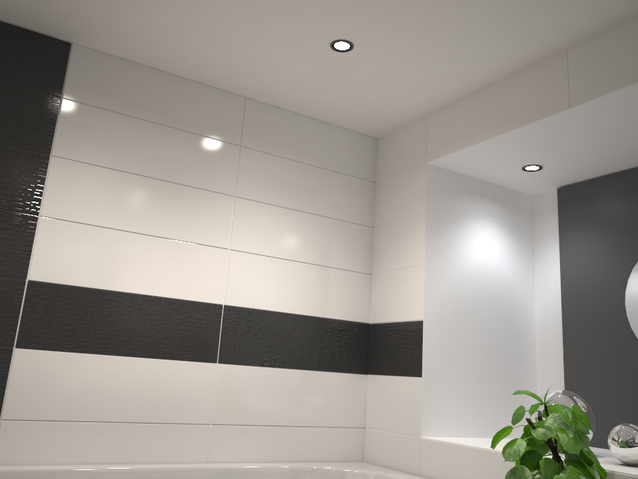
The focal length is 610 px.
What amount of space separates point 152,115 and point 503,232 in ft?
6.69

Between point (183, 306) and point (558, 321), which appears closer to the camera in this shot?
point (183, 306)

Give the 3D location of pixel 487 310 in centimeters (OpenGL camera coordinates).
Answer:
(92, -39, -336)

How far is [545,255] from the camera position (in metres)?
3.57

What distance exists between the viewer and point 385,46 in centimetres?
268

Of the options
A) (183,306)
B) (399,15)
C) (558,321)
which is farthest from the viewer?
(558,321)

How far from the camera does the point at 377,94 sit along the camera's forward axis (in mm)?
3145

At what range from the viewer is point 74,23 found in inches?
105

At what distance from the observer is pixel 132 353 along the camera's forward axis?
9.07 feet

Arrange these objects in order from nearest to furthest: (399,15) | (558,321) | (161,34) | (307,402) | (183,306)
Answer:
(399,15) < (161,34) < (183,306) < (307,402) < (558,321)

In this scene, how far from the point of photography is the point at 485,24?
2472 mm

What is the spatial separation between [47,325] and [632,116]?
2628 mm

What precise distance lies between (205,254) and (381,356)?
43.4 inches

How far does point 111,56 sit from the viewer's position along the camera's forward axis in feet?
9.56

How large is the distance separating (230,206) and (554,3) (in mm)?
1749

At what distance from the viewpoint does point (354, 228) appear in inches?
139

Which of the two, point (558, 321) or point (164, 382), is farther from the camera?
point (558, 321)

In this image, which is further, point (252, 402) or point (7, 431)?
point (252, 402)

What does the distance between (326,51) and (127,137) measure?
103cm

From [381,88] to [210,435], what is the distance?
1885mm

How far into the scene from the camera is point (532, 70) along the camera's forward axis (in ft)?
9.02

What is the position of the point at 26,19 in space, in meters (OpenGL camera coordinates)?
(-1.29, 0.97, -2.66)

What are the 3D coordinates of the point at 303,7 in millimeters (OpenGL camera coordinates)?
(-64, 937, -2432)
